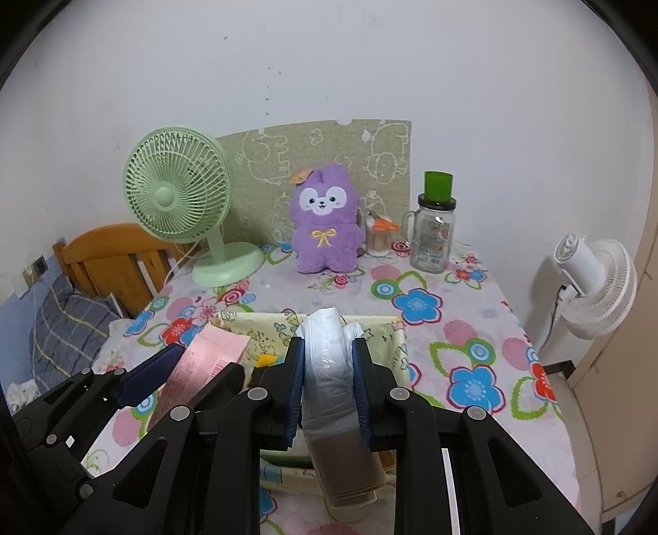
Depth-wise, which is further back, the soft grey-white plastic-wrapped pack near (332, 395) or the point at (177, 161)?
Answer:
point at (177, 161)
What distance separates the point at (328, 105) from the camera? Measure in centimetres. A rough figure will do.
Answer:
43
Which is the far one, the basket near (387, 329) or the point at (356, 258)?
Answer:
point at (356, 258)
Which is closer to where the photo was taken from, the point at (399, 343) or the point at (281, 192)?
Answer:
point at (399, 343)
Looking at this photo, what's the depth of the point at (358, 217)? Measure in centimetres. A rough figure will do.
Answer:
49
I'd like the distance from the camera to the point at (266, 155). Measure in centimetres. A rough figure will do.
Answer:
51
what's the real distance the soft grey-white plastic-wrapped pack near (332, 395) to the basket near (387, 329)
Measure in centimetres. A rough figure will do.
Answer:
15
